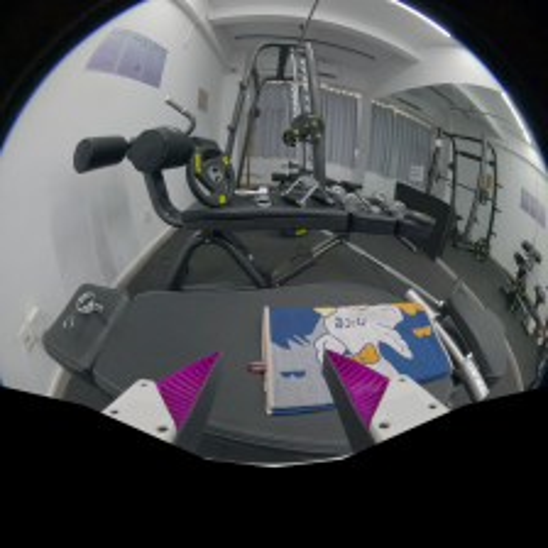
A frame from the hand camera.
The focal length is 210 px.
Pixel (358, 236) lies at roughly 2.33 metres from the camera.
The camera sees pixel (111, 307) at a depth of 0.38 metres.
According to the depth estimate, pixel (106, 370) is 0.24 metres from the camera.
